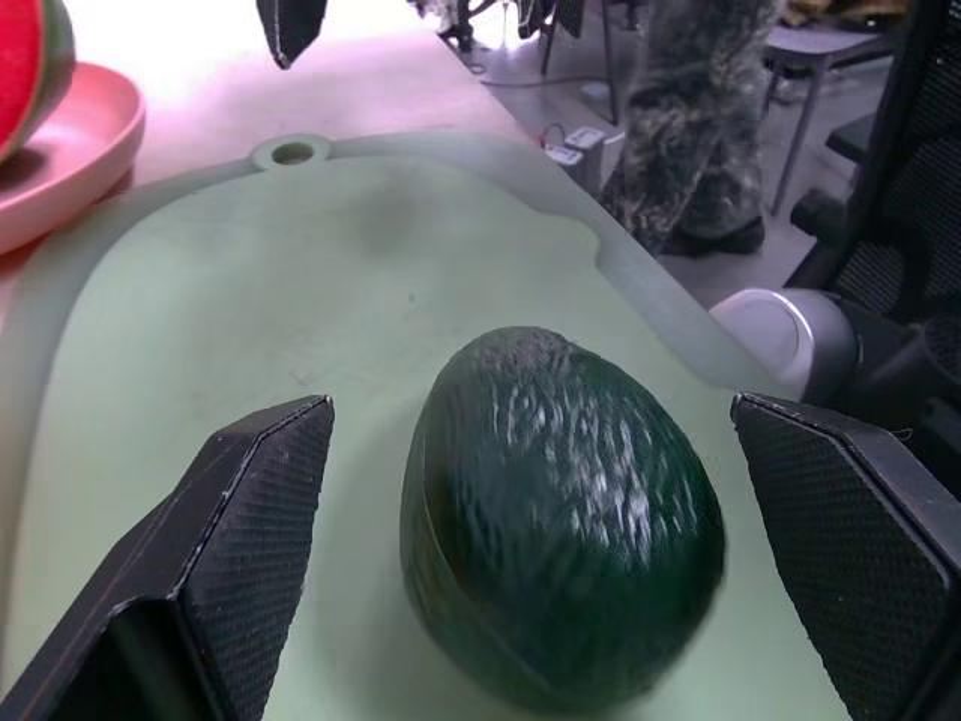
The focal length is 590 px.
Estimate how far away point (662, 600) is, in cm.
8.4
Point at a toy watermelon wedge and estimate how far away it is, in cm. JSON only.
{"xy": [35, 26], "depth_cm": 22.7}
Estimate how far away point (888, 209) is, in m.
0.486
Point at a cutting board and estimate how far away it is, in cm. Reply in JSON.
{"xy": [328, 271], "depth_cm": 21.0}
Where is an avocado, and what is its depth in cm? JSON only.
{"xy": [562, 526], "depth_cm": 8.3}
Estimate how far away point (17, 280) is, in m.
0.211
